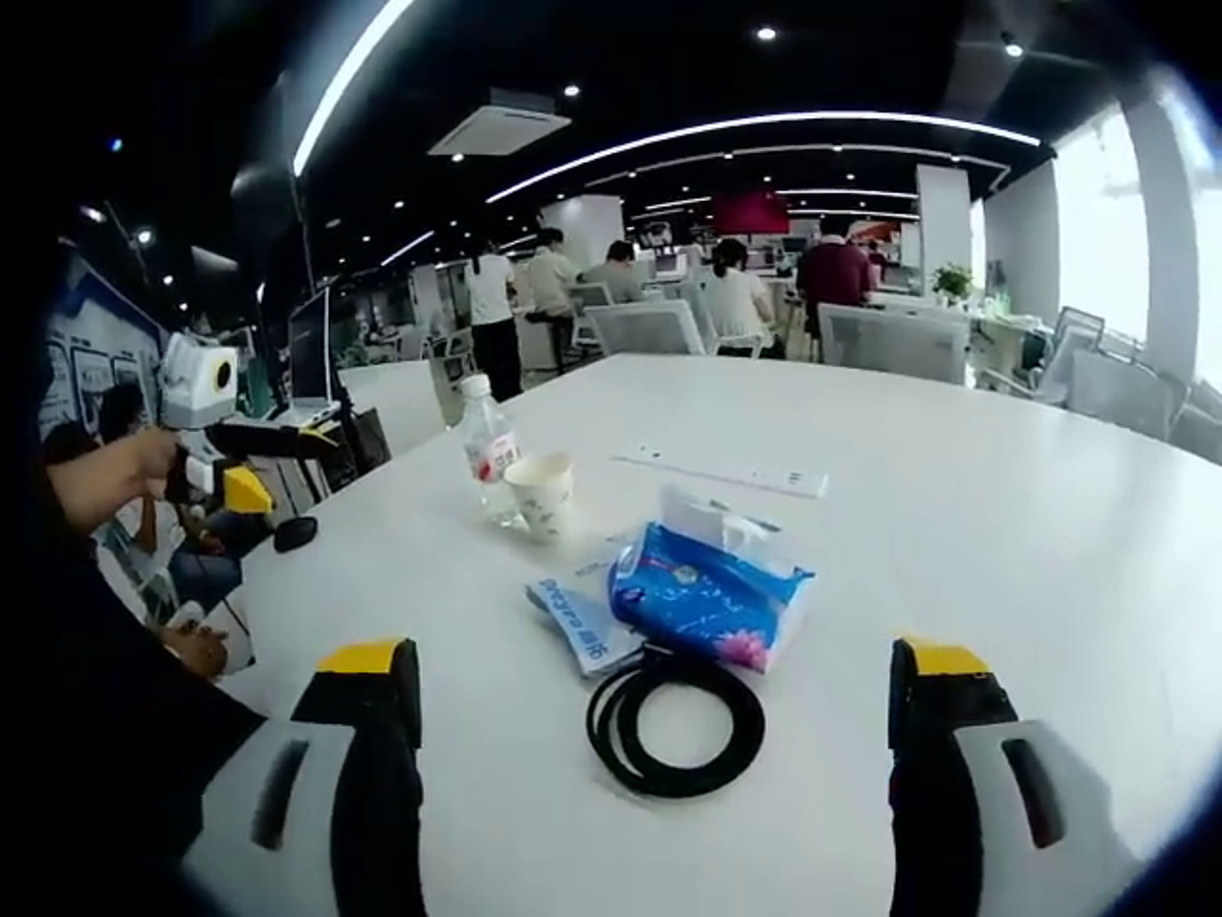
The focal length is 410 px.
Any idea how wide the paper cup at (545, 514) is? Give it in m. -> Approximately 0.057 meters
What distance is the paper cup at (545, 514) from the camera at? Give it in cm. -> Approximately 40.7 centimeters
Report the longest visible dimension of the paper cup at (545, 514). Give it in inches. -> Approximately 3.7 inches
